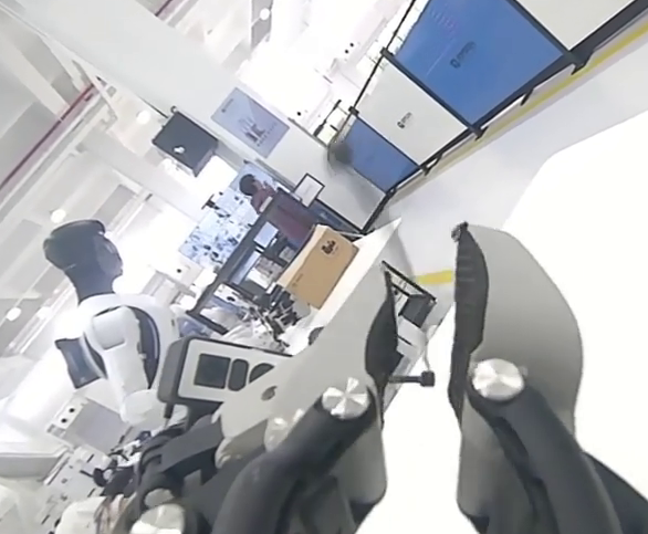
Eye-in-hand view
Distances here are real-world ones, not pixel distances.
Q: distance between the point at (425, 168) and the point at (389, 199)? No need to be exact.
Roughly 0.8 m.
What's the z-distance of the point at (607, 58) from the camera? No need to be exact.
Roughly 2.4 m.
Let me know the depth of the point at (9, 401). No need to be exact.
Roughly 6.6 m.
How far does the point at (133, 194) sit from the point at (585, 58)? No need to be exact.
Roughly 5.4 m.
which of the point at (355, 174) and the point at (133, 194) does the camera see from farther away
The point at (133, 194).
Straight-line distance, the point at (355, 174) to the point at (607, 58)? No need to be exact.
Roughly 3.4 m.
